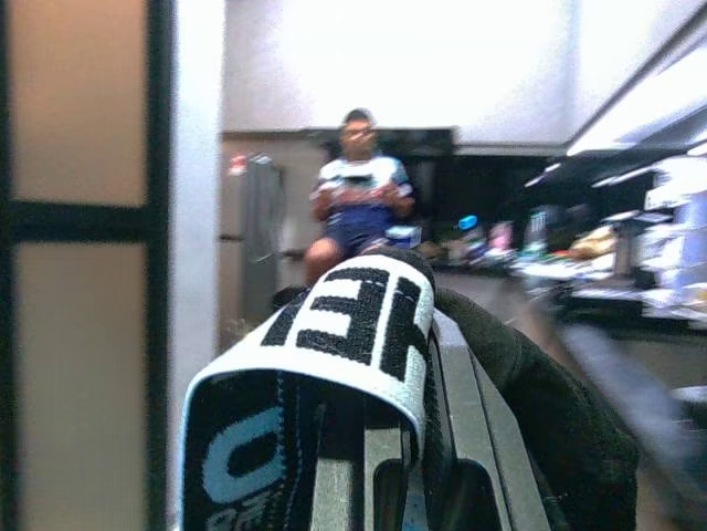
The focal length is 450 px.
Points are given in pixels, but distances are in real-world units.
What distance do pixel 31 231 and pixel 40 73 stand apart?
1.029ft

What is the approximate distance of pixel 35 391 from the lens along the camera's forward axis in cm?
93.1

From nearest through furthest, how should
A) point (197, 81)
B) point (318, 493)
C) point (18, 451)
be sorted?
point (318, 493), point (18, 451), point (197, 81)

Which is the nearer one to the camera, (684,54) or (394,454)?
(394,454)

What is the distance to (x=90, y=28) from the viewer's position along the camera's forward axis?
36.70 inches

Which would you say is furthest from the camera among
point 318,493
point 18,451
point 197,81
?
point 197,81

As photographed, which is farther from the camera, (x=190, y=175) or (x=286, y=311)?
(x=190, y=175)

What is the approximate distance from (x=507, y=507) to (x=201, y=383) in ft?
0.16

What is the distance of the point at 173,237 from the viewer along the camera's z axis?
114.6 cm

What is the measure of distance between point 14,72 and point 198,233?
0.53 metres

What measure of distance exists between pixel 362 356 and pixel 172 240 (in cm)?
117.3

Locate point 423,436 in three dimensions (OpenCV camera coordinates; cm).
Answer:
(1.1, 2.7, 7.0)

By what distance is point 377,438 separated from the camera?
66 millimetres

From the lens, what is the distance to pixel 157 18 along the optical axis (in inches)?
39.57

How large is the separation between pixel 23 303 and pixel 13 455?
1.025 feet

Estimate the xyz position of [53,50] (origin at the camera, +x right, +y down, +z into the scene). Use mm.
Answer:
(-604, -418, 892)

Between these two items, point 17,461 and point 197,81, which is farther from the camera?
point 197,81

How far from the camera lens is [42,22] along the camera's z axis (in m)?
0.87

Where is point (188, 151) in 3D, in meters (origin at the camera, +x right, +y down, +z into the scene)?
(-0.442, -0.287, 1.181)

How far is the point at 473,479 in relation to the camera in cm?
6.5

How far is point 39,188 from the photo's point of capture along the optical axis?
906mm

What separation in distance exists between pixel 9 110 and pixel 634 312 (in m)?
1.33

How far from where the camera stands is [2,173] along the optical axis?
86.2cm
